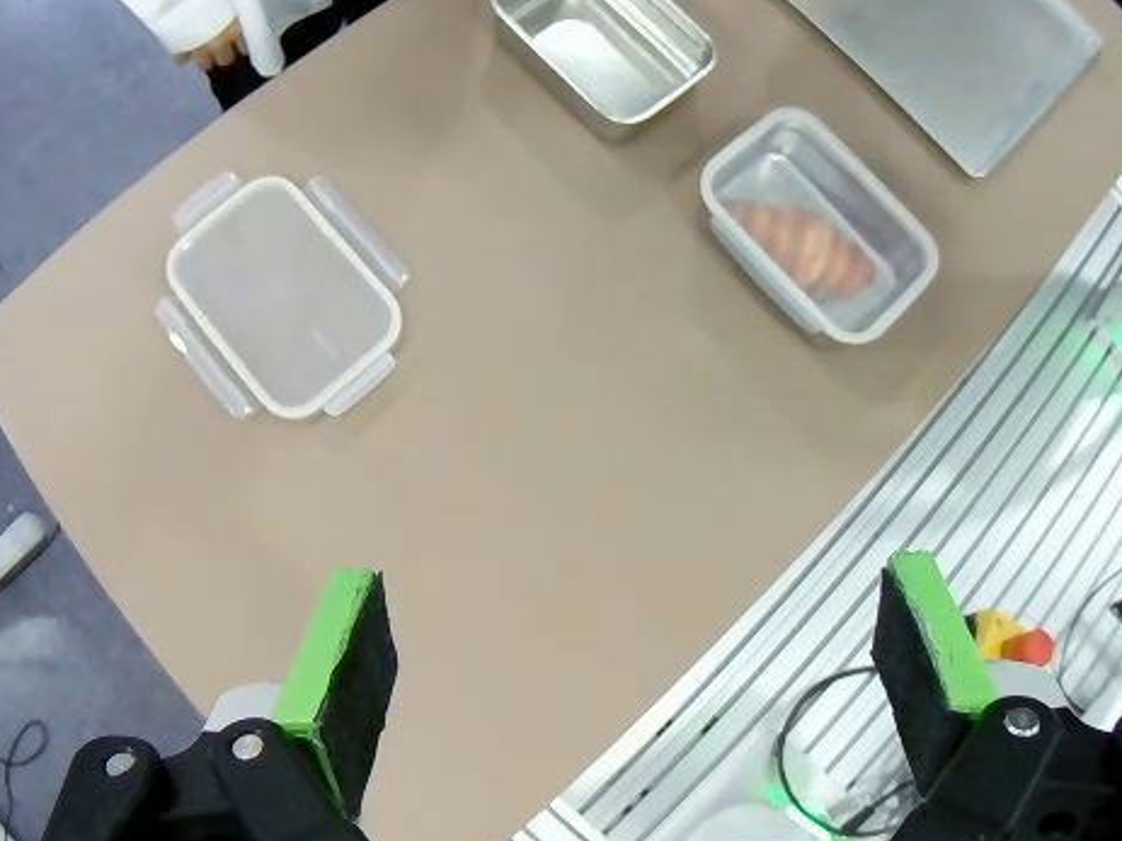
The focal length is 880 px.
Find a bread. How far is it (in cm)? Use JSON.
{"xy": [825, 265], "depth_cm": 72.7}
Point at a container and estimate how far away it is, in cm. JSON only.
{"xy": [611, 42], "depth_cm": 77.0}
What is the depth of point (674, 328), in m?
0.705
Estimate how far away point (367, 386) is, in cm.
64.8
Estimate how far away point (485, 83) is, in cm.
73.8
